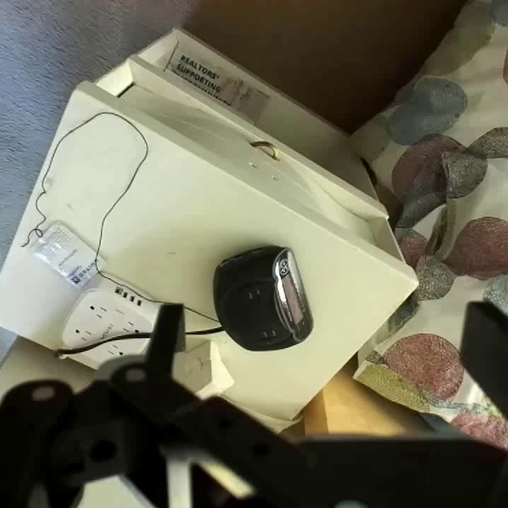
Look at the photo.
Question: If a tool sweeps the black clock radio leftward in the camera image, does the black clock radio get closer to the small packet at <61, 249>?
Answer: yes

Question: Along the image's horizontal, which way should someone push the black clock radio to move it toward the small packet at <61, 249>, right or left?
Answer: left

